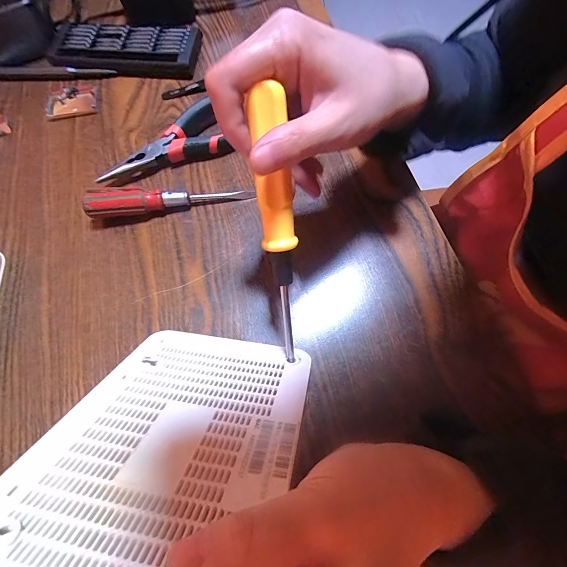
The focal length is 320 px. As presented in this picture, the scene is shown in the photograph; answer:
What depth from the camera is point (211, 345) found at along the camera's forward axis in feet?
0.74

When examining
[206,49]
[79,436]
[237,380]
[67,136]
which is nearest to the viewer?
[79,436]

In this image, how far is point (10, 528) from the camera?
11.6 cm

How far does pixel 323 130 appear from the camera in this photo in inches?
5.89

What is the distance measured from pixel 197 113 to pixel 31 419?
28.4 cm

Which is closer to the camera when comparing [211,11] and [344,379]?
[344,379]

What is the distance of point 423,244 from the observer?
26.6 centimetres

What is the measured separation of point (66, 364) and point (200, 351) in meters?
0.10

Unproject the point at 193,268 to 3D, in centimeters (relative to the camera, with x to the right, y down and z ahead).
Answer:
(-7.4, -1.3, 26.3)

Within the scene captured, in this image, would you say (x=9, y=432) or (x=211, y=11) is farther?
(x=211, y=11)

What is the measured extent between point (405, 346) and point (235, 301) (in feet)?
0.43

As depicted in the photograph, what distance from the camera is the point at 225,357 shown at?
0.22 metres

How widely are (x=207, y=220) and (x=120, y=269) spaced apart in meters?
0.08

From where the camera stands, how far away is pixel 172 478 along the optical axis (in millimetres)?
136

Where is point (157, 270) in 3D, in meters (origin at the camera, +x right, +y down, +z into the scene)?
(-0.103, -0.011, 0.263)

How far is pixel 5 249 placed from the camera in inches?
10.62

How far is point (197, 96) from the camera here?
1.092 ft

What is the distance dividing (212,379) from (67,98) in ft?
1.11

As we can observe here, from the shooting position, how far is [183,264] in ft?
0.87

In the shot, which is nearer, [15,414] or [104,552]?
[104,552]

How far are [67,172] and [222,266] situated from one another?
0.594 feet

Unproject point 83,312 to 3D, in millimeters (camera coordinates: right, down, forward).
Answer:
(-156, 23, 250)

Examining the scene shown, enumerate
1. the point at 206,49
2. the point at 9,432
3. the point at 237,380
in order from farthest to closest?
the point at 206,49, the point at 9,432, the point at 237,380
